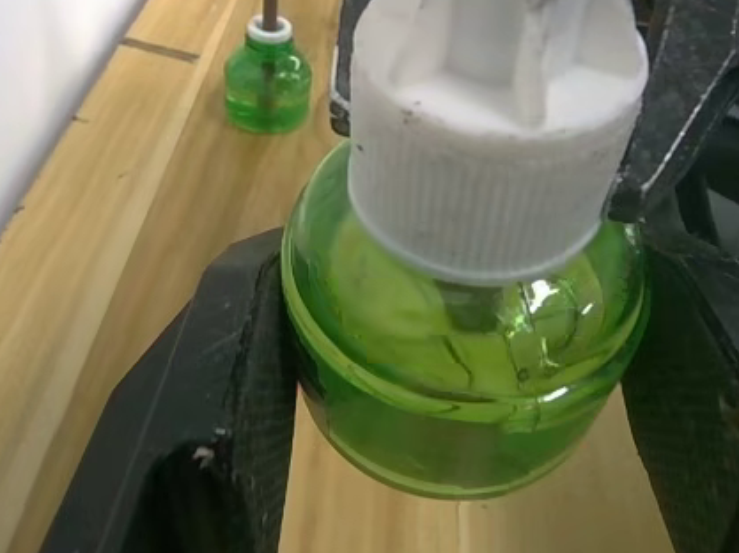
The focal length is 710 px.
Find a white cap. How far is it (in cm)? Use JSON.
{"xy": [498, 64], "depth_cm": 5.5}
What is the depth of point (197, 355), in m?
0.07
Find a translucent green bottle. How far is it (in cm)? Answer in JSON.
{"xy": [452, 389], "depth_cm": 6.7}
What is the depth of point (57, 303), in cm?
27.5
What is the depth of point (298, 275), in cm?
7.4
